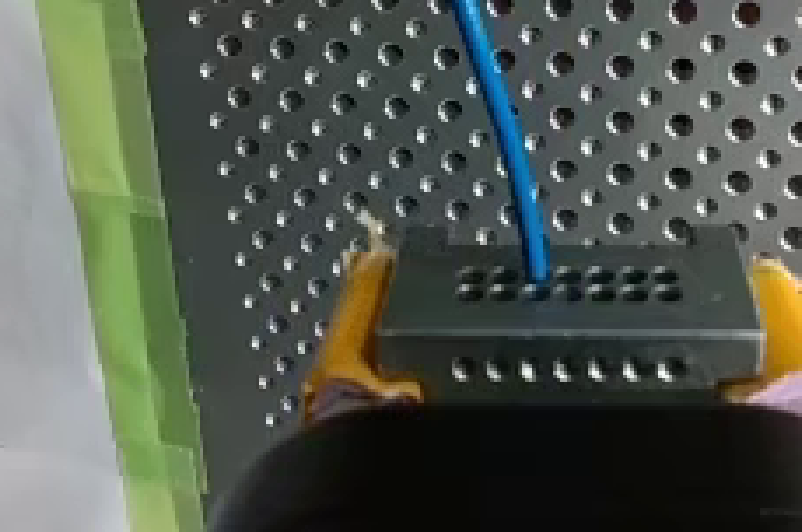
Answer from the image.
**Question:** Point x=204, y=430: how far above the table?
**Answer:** Its height is 0.0 cm.

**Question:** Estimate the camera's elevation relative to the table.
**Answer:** The camera is at 32.1 cm.

